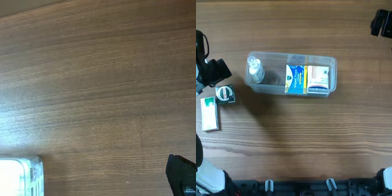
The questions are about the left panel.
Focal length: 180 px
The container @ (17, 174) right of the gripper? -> nope
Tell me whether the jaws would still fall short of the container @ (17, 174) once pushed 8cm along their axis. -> yep
